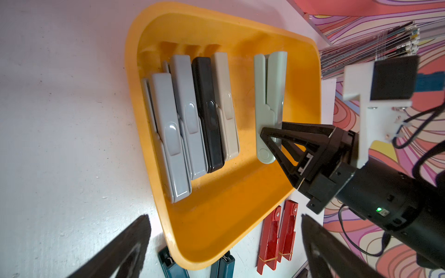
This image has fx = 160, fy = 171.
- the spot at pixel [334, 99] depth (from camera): 59cm
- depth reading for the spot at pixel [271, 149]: 22cm
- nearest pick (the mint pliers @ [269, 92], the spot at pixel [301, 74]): The mint pliers @ [269, 92]
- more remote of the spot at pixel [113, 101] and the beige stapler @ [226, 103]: The beige stapler @ [226, 103]
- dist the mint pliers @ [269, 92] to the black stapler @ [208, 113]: 9cm
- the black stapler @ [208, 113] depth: 19cm
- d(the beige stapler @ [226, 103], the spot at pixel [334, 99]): 57cm
